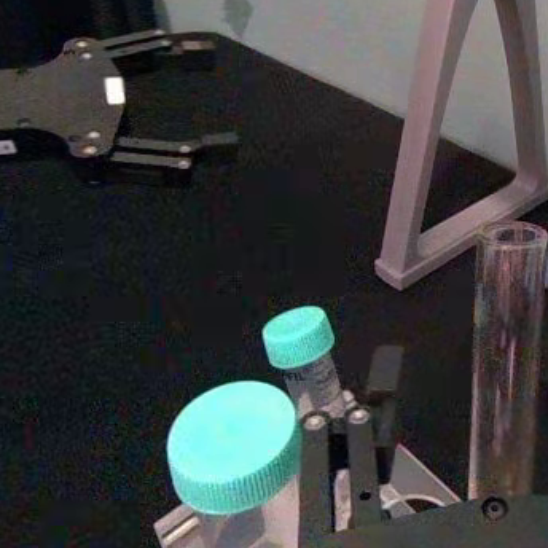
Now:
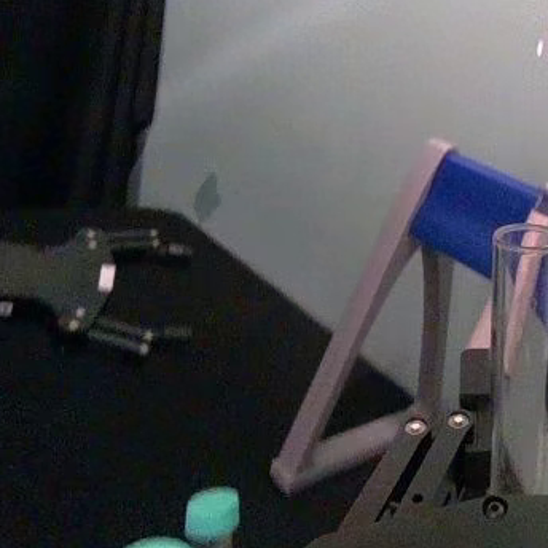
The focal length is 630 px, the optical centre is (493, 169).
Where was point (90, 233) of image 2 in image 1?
[80, 44]
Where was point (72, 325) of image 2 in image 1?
[87, 152]
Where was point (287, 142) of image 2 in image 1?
out of view
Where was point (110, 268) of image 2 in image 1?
[117, 81]
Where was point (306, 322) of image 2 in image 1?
[375, 113]
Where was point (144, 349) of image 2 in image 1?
[184, 163]
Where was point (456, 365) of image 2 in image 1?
out of view
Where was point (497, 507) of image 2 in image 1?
on the gripper
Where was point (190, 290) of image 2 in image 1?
[244, 104]
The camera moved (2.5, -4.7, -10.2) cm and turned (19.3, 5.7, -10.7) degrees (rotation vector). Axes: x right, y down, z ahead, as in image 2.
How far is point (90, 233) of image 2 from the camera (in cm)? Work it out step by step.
Same point in image 1: (80, 44)
Lens distortion: small
Corrected for the turn = (80, 44) rotated by (-19.3, -5.7, 10.7) degrees = (11, 172)
Parallax in x = 11 - 90 = -79 px
Pixels from centre = 11 - 493 = -482 px
Depth = (focal length * move right - pixels from centre * move ahead) / parallax = (630 * 2.5 - (-482) * (-10.2)) / (-79) = (1575 - 4916.4) / (-79) = -3341.4 / (-79) = 42.3 cm
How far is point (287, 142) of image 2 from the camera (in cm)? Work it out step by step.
Same point in image 1: out of view, so can't triangulate
Estimated depth ~ 76.4 cm
